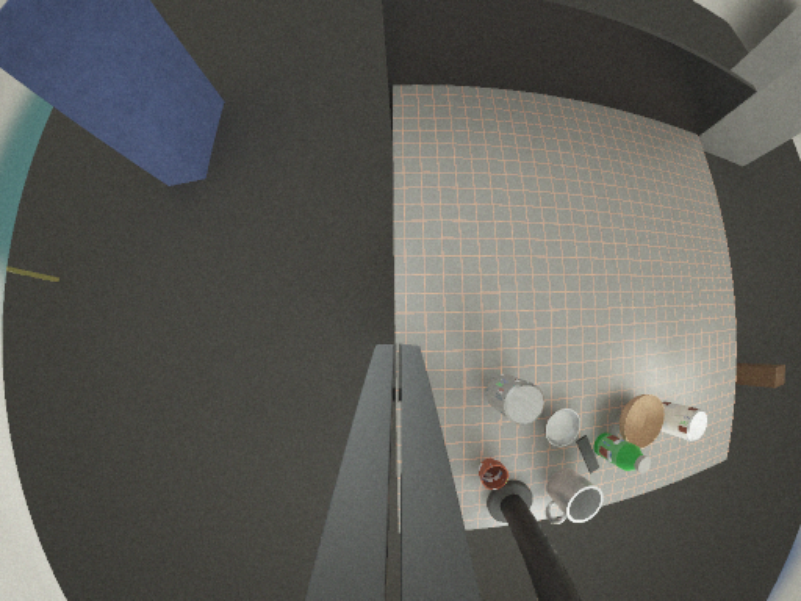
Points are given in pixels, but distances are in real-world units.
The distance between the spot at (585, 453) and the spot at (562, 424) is 9.1cm.
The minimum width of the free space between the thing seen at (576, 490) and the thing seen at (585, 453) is 2.6cm.
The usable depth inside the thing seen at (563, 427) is 1.8cm.
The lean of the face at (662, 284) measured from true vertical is 90 degrees.
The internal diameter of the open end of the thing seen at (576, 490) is 6.6cm.
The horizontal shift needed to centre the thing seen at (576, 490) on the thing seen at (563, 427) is 13.3cm.
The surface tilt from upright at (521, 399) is 90 degrees.
